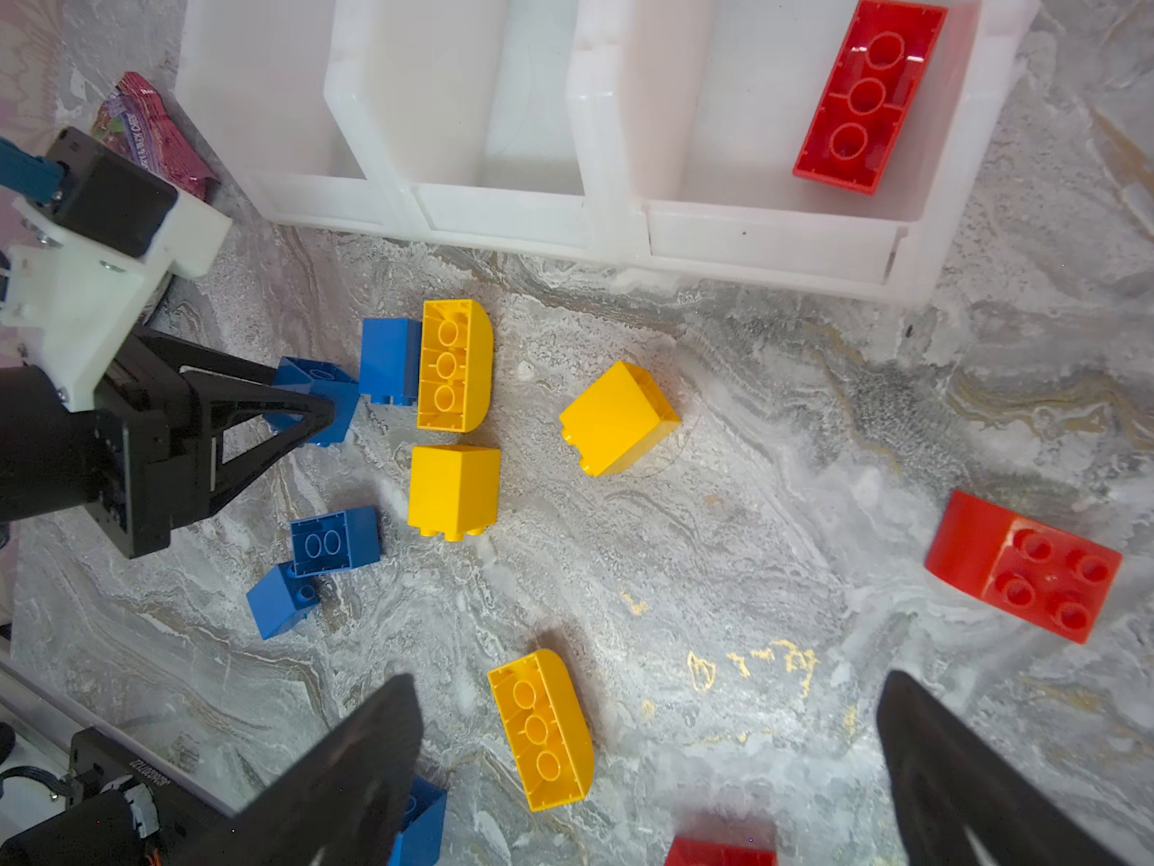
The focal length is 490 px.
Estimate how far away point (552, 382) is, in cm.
26.1
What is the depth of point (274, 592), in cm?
31.3
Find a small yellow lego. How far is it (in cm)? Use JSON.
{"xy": [454, 473], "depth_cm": 24.3}
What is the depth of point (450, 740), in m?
0.282
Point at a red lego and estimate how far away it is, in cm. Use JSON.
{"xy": [1034, 570], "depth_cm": 17.1}
